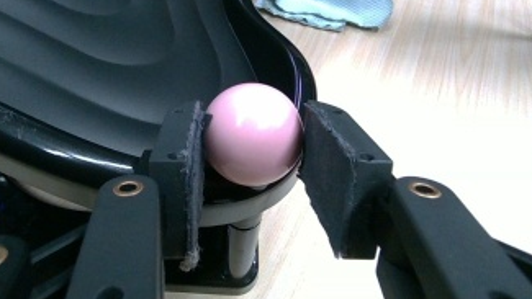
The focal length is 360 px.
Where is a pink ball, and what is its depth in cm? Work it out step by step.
Pixel: (252, 133)
Endpoints: (253, 84), (253, 187)
Apparent size = 187 - 84 = 103 px
Actual size ≈ 2.7 cm
Depth = focal length × actual size / apparent size = 360 × 2.7 / 103 = 9.4 cm
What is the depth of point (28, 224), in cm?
20.8
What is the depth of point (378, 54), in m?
0.345
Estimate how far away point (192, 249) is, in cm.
7.5
